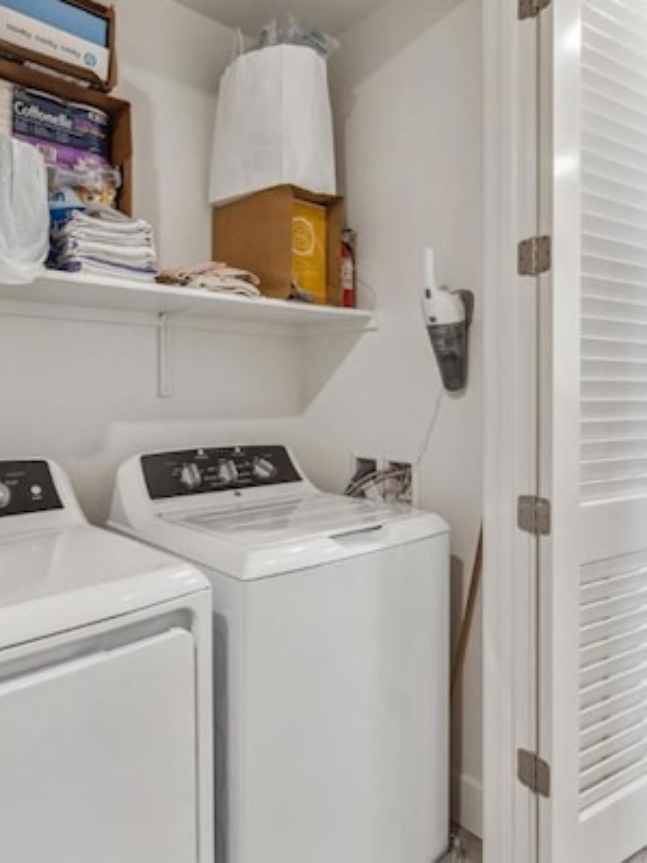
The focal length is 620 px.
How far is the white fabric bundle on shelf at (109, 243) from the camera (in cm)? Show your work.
Edges: (50, 235), (155, 248)
Real span: about 25.9 cm
Apparent span = sqrt((155 - 50)^2 + (248 - 235)^2) = 106 px
Distance = focal length * real span / apparent span = 620 * 25.9 / 106 = 151.5 cm
